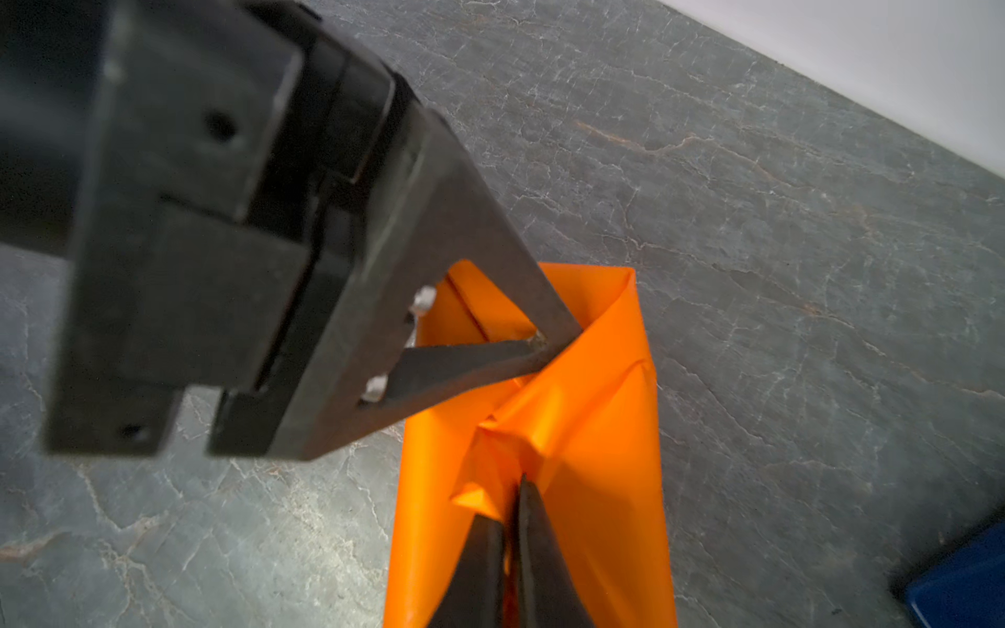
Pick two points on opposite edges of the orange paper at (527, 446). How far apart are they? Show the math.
Real size: about 7.3 cm
Opposite edges: (403, 446), (658, 446)
Size in the image = 658 - 403 = 255 px
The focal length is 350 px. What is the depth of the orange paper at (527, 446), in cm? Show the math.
Distance from the camera = focal length * real size / size in the image = 350 * 7.3 / 255 = 10.0 cm
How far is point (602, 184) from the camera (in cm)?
30.3
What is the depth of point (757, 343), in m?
0.245
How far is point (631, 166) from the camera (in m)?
0.309
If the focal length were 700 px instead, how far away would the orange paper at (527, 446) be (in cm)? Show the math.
Distance from the camera = focal length * real size / size in the image = 700 * 7.3 / 255 = 20.0 cm
